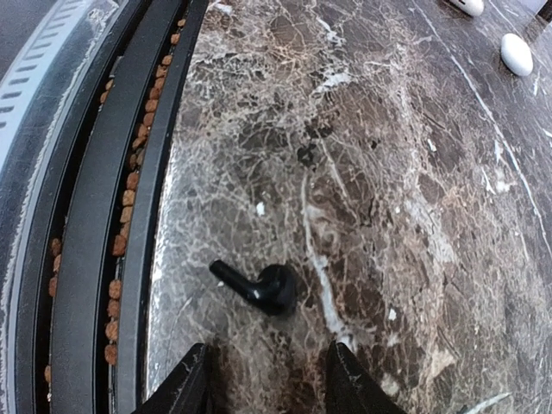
Operator: At what distance from the camera does the spot at (224, 49) appear?
Robot: approximately 15.0 centimeters
Operator: Is the spot at (457, 107) in front of the spot at (133, 177), as seen from the camera?
Robot: no
Operator: The spot at (51, 296) — depth?
Robot: approximately 9.9 centimeters
Operator: What's the distance between the spot at (457, 107) and the spot at (153, 55)?
Robot: approximately 19.5 centimeters
Operator: please estimate depth for the spot at (429, 48)
Robot: approximately 18.5 centimeters
Operator: Tell me the distance from the camera to the spot at (275, 134).
Robot: approximately 13.3 centimeters
Operator: What's the length of the vector from the spot at (275, 134) to the spot at (224, 49)?
Robot: approximately 6.4 centimeters
